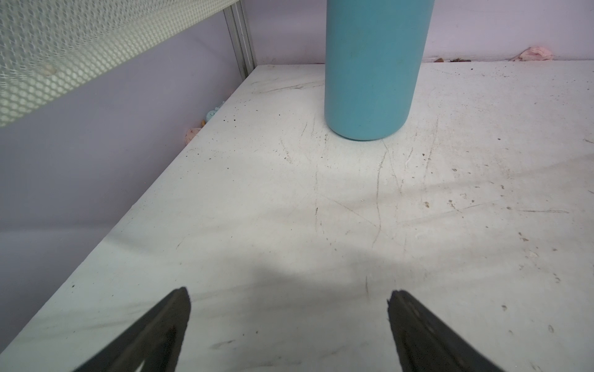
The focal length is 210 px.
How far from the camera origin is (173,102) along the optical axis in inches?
12.14

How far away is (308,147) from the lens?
0.253 m

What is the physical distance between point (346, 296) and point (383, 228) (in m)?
0.063

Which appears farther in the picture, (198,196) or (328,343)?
(198,196)

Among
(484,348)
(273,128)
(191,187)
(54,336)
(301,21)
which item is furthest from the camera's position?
(301,21)

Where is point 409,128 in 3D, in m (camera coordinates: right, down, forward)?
(0.141, -0.062, 0.251)

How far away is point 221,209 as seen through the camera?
0.211 metres

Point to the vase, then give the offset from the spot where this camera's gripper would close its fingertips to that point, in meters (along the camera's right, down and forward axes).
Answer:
[369,71], offset (0.071, -0.146, 0.096)

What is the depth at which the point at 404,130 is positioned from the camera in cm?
25.0

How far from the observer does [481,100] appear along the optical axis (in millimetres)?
265

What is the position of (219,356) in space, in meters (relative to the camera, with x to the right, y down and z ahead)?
(-0.047, 0.105, 0.135)

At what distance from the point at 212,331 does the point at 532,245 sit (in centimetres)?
23.6

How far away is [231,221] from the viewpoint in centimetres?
20.1

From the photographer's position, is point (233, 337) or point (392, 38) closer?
point (233, 337)

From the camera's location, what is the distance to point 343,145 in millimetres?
248

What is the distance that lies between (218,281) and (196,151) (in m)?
0.174

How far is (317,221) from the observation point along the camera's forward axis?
188 mm

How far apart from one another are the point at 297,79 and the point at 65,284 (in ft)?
1.253
